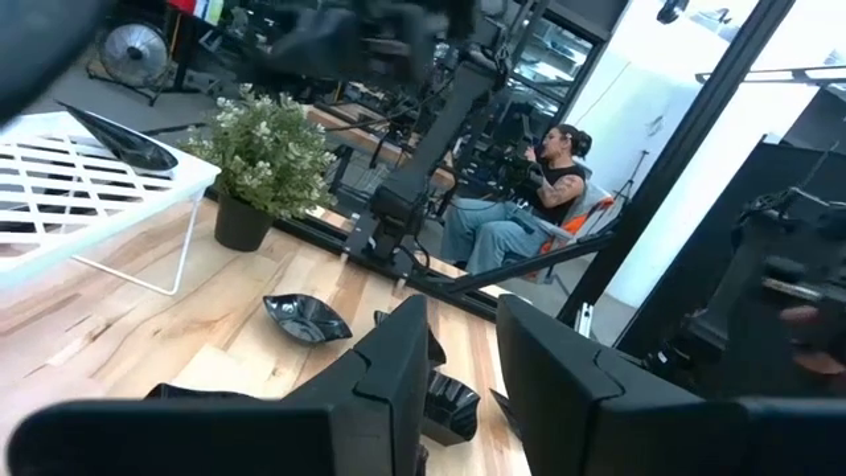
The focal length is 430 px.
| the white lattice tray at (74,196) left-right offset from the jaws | left 11 in |
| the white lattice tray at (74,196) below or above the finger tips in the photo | above |
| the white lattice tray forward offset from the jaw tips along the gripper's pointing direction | 8 in |
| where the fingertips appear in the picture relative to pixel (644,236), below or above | below |
